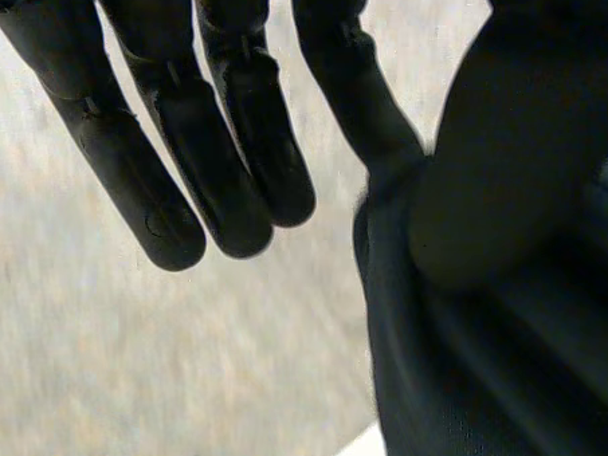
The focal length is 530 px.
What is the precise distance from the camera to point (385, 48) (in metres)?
0.674

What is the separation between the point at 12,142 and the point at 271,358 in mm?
348

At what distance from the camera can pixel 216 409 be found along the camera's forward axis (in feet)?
1.859

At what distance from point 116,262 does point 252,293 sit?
14.9 centimetres

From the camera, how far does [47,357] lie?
0.520 meters

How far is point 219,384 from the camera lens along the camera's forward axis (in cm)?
57.0

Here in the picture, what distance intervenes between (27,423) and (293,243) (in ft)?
1.084

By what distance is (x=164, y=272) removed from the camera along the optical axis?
0.562m

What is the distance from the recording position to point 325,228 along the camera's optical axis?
2.055ft

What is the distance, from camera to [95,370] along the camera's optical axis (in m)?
0.532

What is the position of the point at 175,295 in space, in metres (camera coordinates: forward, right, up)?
(0.564, -0.138, -0.073)

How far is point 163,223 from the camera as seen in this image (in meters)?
0.126

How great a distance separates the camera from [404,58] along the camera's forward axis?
0.681 m

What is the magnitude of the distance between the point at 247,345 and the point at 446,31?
47.7 cm

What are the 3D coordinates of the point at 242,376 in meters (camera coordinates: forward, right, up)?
(0.578, -0.069, -0.166)

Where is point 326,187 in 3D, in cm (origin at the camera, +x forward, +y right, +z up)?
(63.2, 2.7, 4.8)

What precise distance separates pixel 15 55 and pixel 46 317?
0.262 m

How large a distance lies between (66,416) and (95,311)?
10.9 centimetres
